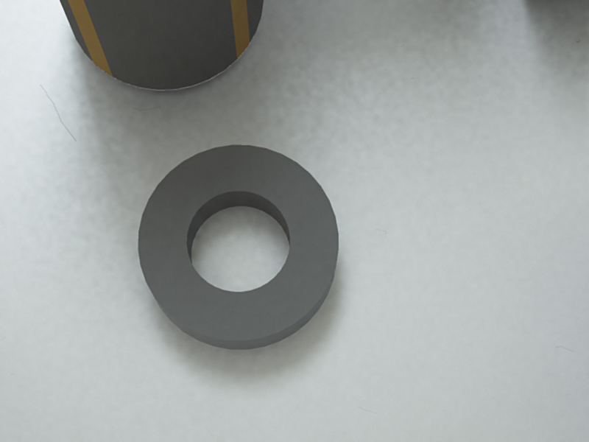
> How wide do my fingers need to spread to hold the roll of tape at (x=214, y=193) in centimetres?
6.2cm
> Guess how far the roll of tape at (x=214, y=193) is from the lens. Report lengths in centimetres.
41.3cm
